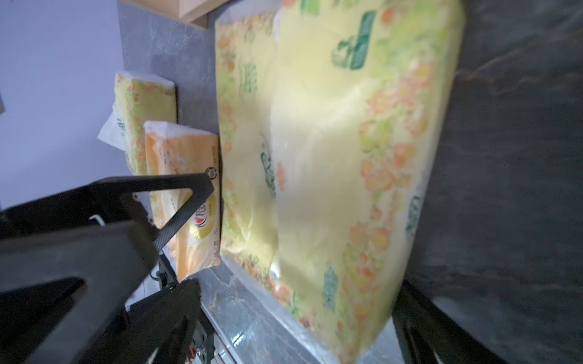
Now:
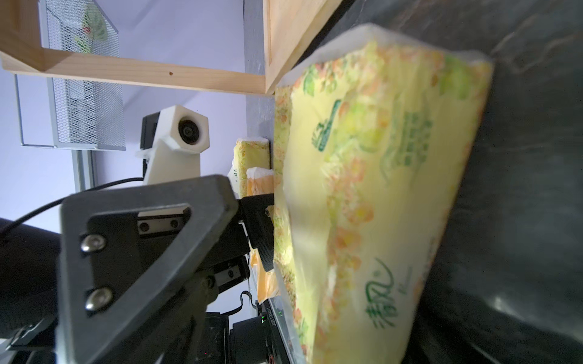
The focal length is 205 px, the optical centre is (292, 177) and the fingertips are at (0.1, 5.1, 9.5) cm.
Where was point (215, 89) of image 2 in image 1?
out of view
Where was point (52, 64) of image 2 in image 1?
out of view
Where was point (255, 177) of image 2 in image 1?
[168, 136]
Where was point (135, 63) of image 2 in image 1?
out of view
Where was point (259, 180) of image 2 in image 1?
[175, 141]
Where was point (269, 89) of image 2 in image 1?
[189, 13]
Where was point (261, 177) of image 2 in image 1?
[176, 136]
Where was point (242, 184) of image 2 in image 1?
[136, 140]
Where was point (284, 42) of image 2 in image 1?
out of view
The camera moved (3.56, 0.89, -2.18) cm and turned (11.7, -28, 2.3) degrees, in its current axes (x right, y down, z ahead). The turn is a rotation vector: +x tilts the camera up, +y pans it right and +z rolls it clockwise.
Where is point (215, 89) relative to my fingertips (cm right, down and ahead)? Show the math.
Same point in image 1: out of view, so can't triangulate
Depth by eye ≈ 20.7 cm
Right of the camera ≈ -7.8 cm
Down from the camera ≈ -8.4 cm
Offset = (right, down, depth) - fingertips = (-7.8, -8.4, 20.7) - (0.1, 5.1, 9.5) = (-7.9, -13.5, 11.2) cm
Between the fingers? no
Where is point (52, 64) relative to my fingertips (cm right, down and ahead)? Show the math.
Same point in image 1: out of view, so can't triangulate
Depth by eye ≈ 16.7 cm
Right of the camera ≈ -19.6 cm
Down from the camera ≈ -8.6 cm
Offset = (right, down, depth) - fingertips = (-19.6, -8.6, 16.7) - (0.1, 5.1, 9.5) = (-19.7, -13.7, 7.2) cm
Between the fingers? no
